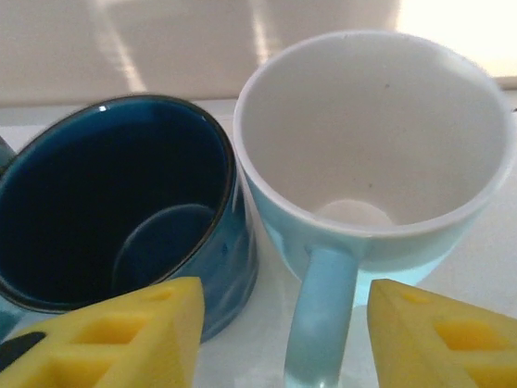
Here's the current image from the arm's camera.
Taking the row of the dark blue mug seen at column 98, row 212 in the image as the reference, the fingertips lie below it.
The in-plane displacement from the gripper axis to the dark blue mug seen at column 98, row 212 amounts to 8.9cm left and 2.5cm down.
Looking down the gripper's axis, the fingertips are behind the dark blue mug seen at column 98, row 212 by 7.5cm.
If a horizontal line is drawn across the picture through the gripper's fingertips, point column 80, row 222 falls above it.
